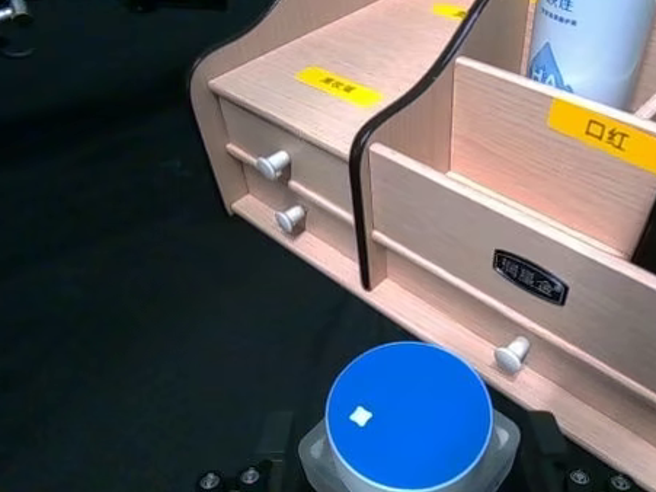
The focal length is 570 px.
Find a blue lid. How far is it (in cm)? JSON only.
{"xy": [408, 408], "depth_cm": 18.4}
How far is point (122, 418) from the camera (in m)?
0.25
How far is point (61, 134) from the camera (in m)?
0.41
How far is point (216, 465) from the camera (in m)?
0.23
